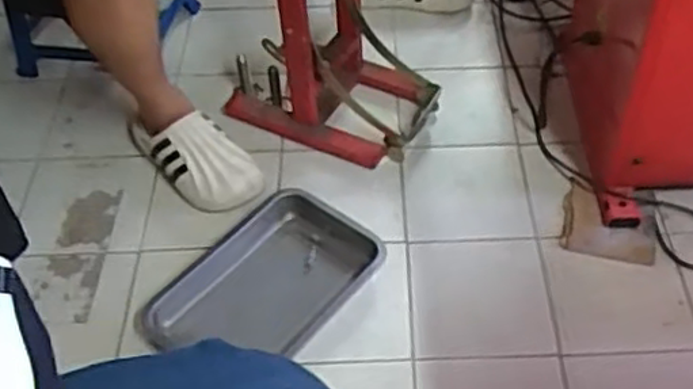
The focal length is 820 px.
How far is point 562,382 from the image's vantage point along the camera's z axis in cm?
106.4

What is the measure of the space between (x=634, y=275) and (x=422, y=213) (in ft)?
1.046

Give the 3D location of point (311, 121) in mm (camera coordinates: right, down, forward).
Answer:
(-55, -116, 1302)

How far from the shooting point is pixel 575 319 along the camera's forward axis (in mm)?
1115

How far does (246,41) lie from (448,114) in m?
0.380

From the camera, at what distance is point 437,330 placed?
1.112 meters

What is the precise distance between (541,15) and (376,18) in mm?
316

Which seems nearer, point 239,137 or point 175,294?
point 175,294

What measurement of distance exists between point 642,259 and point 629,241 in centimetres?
3.2

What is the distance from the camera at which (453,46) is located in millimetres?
1457

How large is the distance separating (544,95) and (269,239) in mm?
530

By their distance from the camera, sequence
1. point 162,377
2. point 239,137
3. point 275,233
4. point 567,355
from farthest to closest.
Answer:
point 239,137
point 275,233
point 567,355
point 162,377

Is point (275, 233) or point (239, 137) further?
point (239, 137)

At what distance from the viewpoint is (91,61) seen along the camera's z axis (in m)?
1.353

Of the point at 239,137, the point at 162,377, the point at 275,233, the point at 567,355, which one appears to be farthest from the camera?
the point at 239,137

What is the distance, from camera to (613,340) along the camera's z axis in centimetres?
108.7

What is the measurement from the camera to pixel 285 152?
1316mm

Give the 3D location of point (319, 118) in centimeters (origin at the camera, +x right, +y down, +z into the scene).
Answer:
(-4.3, -12.1, 130.4)

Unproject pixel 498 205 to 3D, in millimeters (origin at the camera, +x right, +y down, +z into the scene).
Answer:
(233, 17, 1243)

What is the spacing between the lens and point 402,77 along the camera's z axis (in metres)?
1.345

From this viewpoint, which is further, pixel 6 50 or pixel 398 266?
pixel 6 50

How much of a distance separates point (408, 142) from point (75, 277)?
1.706 ft

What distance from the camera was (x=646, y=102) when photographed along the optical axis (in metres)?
1.122
